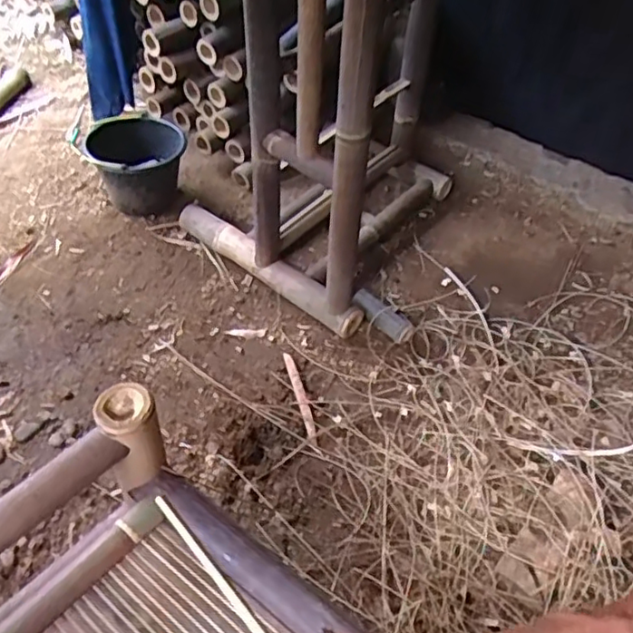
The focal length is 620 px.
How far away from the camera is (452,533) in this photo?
122.4 cm

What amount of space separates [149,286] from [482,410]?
0.91m

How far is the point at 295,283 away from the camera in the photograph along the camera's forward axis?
1.59 metres

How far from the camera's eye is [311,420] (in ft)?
4.65

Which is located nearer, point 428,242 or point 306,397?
point 306,397

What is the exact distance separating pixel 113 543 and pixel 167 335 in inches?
27.85

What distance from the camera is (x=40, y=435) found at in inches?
52.94

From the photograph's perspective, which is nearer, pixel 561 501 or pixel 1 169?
pixel 561 501

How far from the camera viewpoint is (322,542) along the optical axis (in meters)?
1.23

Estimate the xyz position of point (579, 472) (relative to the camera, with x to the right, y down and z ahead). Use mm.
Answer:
(557, 329, 1317)

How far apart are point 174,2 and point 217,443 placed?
3.956 ft

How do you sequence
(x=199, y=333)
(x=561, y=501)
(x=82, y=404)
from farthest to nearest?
(x=199, y=333)
(x=82, y=404)
(x=561, y=501)

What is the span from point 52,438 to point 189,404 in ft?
0.97

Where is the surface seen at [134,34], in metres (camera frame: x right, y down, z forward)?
(-0.543, -0.841, 1.861)

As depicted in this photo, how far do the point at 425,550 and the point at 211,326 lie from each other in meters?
0.75

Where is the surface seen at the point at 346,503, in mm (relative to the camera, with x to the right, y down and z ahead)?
(63, 386, 1285)

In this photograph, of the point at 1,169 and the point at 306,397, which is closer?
the point at 306,397

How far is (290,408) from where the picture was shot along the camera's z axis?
1.44m

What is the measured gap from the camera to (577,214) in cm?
187.1

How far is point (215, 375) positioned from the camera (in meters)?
1.48

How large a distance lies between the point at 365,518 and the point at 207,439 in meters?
0.38

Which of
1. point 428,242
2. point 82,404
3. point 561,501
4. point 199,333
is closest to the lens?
point 561,501

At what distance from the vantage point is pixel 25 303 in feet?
5.16
